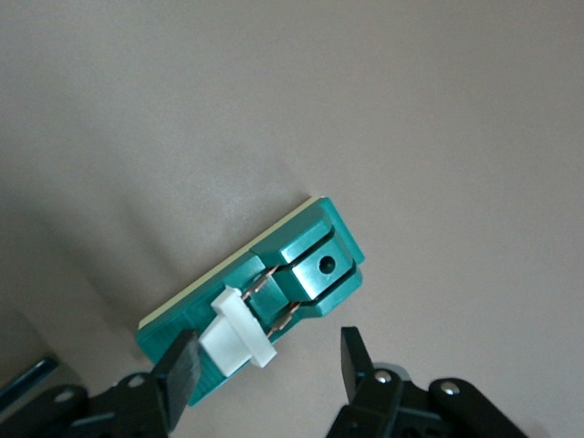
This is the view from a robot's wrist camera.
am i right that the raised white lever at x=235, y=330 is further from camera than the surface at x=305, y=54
no
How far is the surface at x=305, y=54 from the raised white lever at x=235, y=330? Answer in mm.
Close to 165 millimeters.
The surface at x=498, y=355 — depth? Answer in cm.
I'd say 27.1 centimeters.
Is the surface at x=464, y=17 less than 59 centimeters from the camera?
yes
